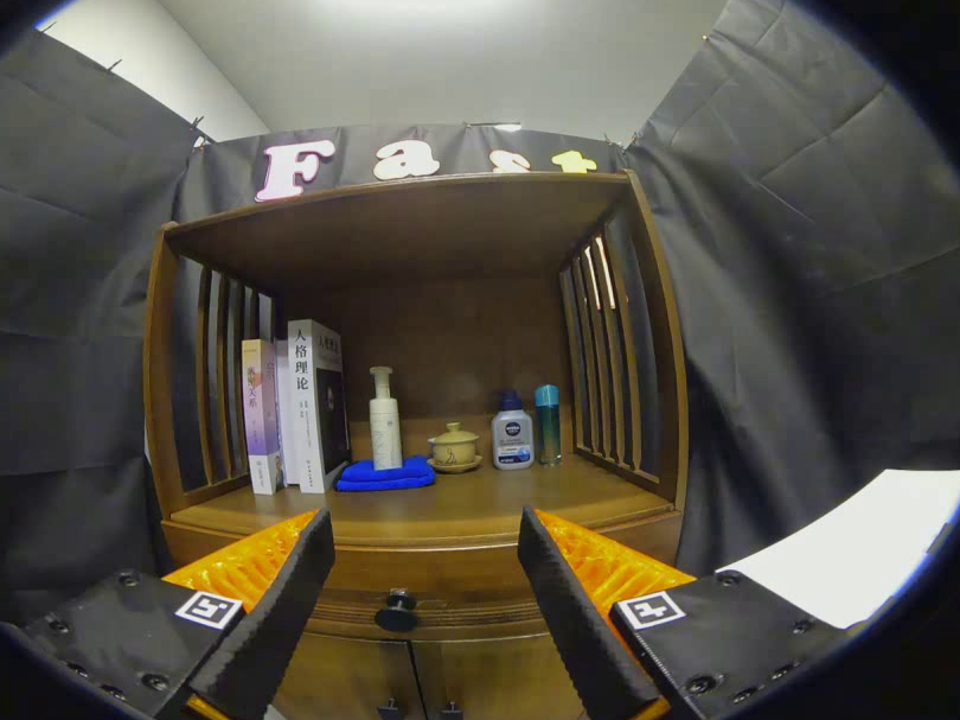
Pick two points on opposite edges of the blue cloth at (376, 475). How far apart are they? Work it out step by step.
Real size: about 13.3 cm
Edge pixels: (338, 479), (434, 470)
Size in the image = sqrt((434 - 338)^2 + (479 - 470)^2) = 96 px
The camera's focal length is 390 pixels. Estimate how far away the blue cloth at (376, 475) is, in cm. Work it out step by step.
Depth = focal length * real size / size in the image = 390 * 13.3 / 96 = 54.0 cm
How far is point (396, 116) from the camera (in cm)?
273.4
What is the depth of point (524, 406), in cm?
66.8
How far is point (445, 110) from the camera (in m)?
2.64
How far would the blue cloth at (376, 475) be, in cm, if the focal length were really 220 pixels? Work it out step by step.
Depth = focal length * real size / size in the image = 220 * 13.3 / 96 = 30.5 cm
